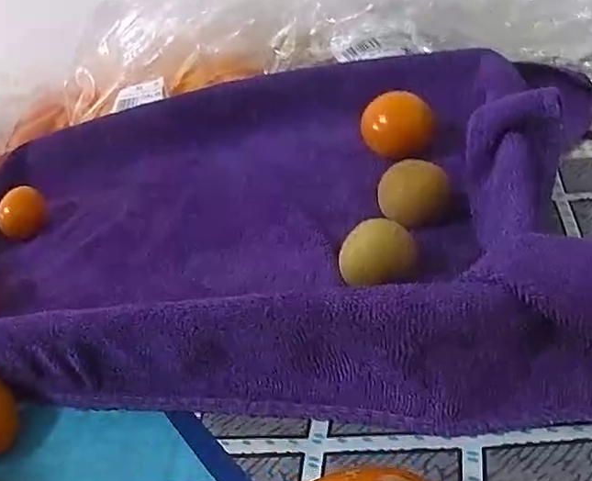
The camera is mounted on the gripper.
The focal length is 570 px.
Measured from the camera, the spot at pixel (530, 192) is 0.166 meters away.
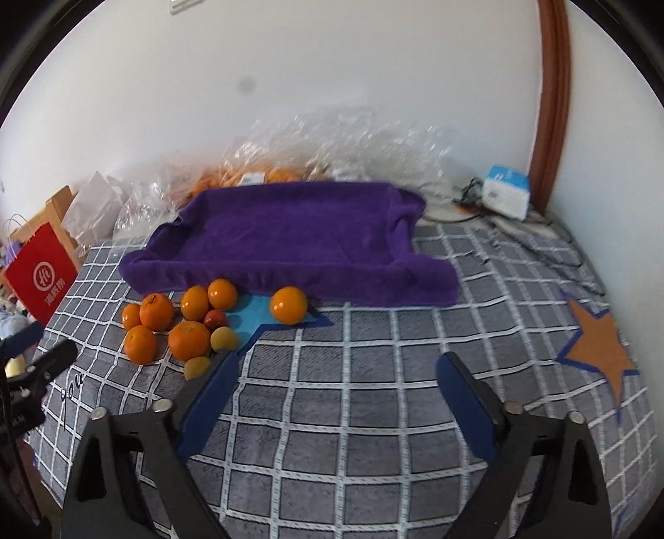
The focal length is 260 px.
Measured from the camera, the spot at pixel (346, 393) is 0.180 meters away.
